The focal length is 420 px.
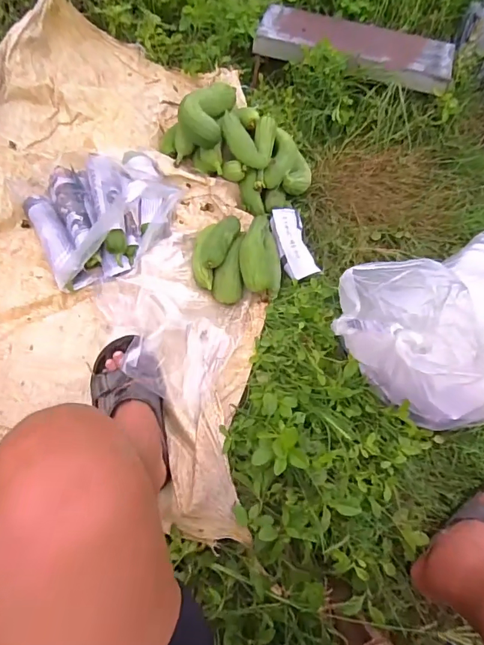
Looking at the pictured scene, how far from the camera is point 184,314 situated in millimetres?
825

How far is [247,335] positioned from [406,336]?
1.056ft

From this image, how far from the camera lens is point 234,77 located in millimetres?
1094

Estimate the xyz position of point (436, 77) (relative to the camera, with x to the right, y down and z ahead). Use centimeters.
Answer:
(48.1, -60.6, 104.9)

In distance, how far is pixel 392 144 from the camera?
1116mm

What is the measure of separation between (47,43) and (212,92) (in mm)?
492

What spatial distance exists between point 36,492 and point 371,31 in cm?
132.4

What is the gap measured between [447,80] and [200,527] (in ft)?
3.776

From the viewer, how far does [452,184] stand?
996mm

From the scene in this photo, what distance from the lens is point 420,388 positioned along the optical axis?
70.1 cm

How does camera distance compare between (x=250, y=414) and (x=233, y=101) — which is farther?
(x=233, y=101)

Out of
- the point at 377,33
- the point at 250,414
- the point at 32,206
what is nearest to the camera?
the point at 250,414

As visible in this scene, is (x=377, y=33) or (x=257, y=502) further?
(x=377, y=33)

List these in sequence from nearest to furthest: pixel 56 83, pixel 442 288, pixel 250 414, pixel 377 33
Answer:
pixel 442 288 < pixel 250 414 < pixel 56 83 < pixel 377 33

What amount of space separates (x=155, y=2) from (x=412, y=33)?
736 mm

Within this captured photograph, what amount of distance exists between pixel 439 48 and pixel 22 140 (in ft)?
3.532

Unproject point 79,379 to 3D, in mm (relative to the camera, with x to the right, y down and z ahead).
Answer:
(-300, 105, 782)

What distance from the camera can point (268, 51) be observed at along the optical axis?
108.5cm

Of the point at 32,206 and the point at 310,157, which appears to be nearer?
the point at 32,206

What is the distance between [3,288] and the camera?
0.845m

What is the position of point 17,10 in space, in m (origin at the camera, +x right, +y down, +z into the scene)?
(-0.558, -0.775, 1.052)

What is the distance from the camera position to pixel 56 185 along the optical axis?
896 mm

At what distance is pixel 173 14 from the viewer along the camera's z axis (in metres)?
1.241
